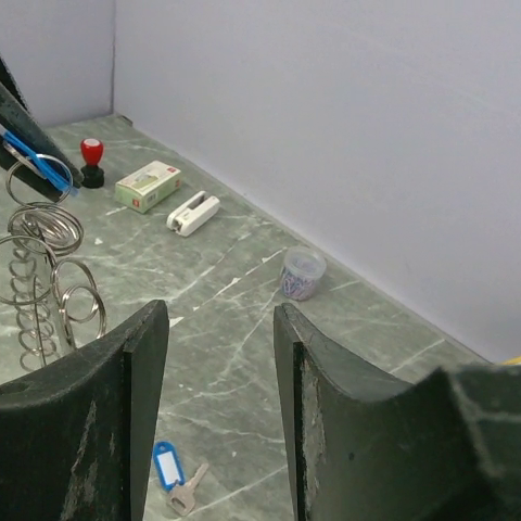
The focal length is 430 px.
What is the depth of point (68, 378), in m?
0.080
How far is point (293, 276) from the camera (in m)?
0.598
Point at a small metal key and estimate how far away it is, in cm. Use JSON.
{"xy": [181, 496], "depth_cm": 39.2}
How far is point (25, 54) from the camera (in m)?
0.738
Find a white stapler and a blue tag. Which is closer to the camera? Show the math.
White stapler: pixel (201, 206), depth ≈ 69.1 cm
Blue tag: pixel (165, 456), depth ≈ 41.4 cm
Compare the depths: 41.4 < 69.1
Closer: blue tag
